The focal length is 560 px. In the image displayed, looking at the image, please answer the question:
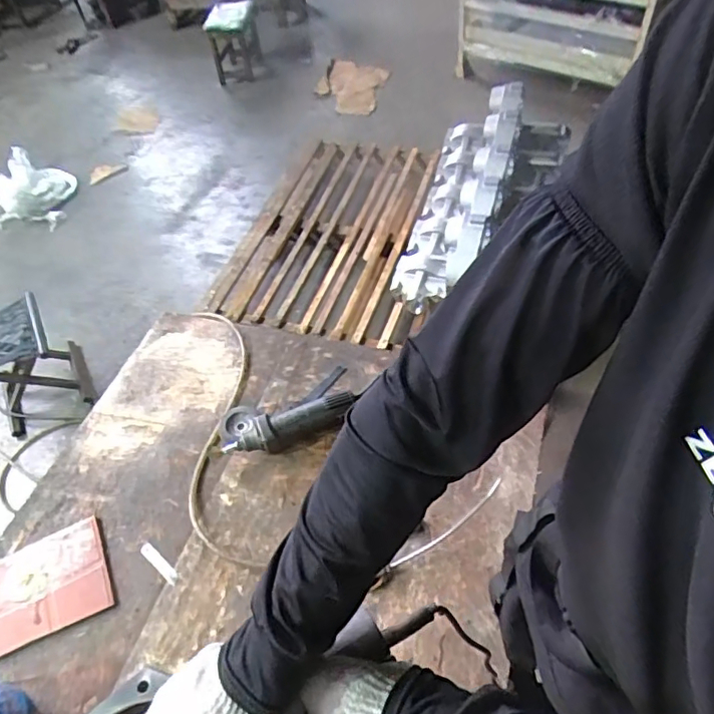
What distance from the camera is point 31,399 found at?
2.012 metres

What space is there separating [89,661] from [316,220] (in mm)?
1727

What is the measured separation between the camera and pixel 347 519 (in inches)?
14.27

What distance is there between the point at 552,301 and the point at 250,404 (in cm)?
100.0

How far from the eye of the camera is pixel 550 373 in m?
0.309

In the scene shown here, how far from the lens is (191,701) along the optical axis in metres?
0.373

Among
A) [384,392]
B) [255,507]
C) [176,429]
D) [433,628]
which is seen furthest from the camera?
[176,429]

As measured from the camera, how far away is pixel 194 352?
1.346 metres

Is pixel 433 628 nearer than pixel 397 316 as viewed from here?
Yes

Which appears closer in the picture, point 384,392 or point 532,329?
point 532,329

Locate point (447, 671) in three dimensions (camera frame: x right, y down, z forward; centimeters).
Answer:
(13.8, 47.7, 84.7)

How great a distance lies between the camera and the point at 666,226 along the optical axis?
22.7 centimetres

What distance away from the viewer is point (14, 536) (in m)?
1.065

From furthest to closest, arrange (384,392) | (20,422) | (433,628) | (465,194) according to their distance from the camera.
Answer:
(20,422), (465,194), (433,628), (384,392)

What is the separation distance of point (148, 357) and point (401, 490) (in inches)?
44.73

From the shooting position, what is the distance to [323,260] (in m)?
2.140

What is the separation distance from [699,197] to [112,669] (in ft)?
3.424

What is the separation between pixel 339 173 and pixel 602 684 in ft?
7.118

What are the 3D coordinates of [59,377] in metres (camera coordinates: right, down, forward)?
(-1.106, 0.076, 2.077)

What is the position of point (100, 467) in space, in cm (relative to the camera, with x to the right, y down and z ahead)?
(-53.5, 23.1, 116.6)

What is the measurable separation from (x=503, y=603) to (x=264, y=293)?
1.570 m

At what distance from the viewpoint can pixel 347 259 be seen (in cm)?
206.1

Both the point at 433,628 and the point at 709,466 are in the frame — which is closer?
the point at 709,466
